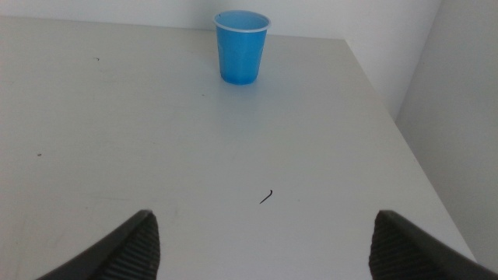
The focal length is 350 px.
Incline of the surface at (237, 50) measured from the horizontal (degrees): 78 degrees
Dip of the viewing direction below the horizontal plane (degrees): 38 degrees
